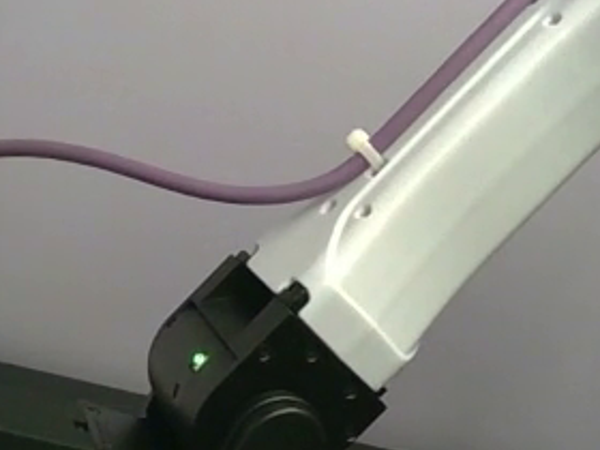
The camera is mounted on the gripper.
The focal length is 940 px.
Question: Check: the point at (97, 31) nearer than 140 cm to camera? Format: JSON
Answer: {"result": true}

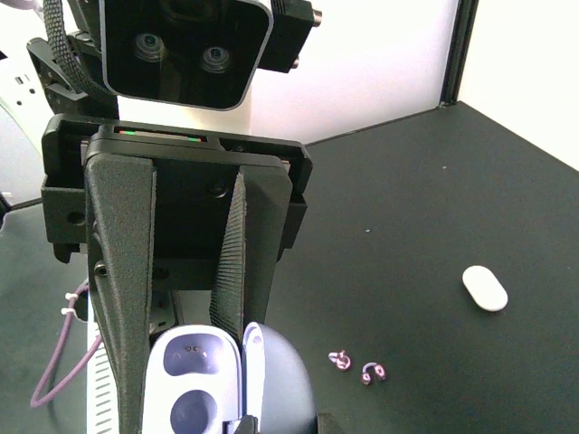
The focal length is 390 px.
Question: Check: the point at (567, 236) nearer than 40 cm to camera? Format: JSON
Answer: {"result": false}

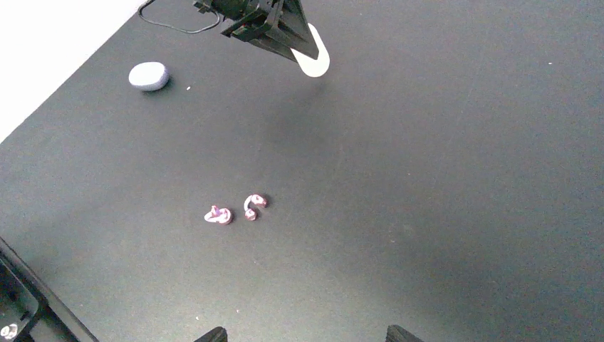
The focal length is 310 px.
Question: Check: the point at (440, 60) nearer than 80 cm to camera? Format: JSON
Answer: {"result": true}

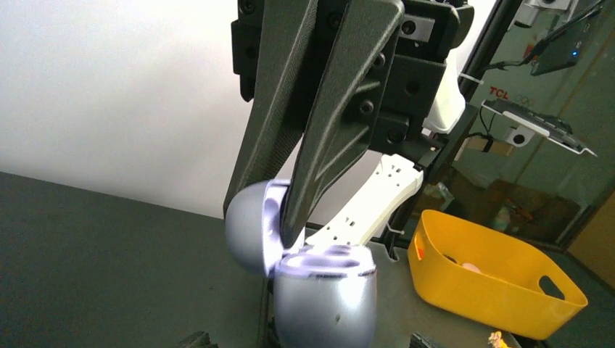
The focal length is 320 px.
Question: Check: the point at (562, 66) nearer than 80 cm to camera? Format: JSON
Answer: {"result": true}

